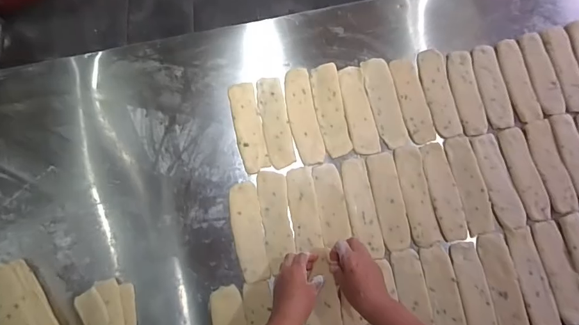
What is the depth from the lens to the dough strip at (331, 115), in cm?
78.6
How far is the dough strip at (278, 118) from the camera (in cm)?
77.6
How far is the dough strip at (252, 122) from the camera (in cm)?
77.2
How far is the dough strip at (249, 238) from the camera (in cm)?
72.3
